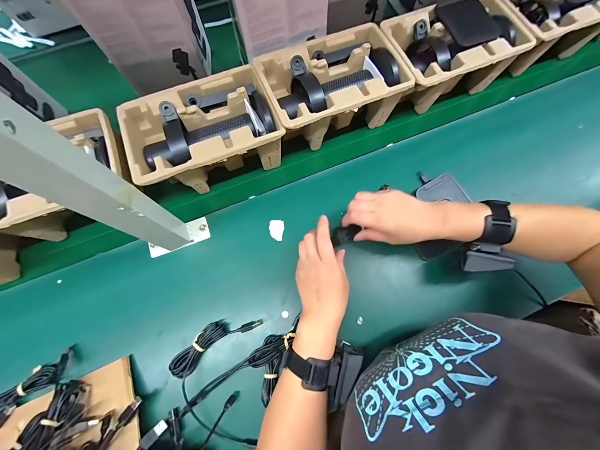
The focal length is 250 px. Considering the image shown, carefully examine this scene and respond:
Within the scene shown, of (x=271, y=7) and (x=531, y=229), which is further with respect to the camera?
(x=271, y=7)

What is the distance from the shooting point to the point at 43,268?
44.9 cm

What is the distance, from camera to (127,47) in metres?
0.430

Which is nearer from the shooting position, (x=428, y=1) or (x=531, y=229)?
(x=531, y=229)

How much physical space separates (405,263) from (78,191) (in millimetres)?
425

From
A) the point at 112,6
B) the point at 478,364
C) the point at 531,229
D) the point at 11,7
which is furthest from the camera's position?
the point at 11,7

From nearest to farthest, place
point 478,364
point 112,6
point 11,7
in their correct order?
point 478,364 < point 112,6 < point 11,7

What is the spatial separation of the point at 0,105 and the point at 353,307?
1.352 ft

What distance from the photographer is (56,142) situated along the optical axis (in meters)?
0.199

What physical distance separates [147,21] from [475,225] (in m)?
0.571

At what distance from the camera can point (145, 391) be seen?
1.194ft

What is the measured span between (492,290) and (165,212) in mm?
518

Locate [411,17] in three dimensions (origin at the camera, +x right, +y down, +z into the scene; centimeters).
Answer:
(19.3, -36.1, 44.1)

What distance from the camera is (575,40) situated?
51.2 cm

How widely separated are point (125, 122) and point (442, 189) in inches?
20.69

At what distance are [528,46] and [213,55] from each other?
1.976ft

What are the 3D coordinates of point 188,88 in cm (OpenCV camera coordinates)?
(-17.4, -21.4, 39.8)

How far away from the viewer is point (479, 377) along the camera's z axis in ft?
0.717

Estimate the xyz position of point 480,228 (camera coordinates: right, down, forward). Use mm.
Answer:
(229, 5, 322)

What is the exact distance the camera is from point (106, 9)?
37.6 cm

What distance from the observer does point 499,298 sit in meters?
0.403

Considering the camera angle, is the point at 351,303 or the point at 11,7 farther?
the point at 11,7

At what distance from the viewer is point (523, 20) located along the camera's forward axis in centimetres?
43.9
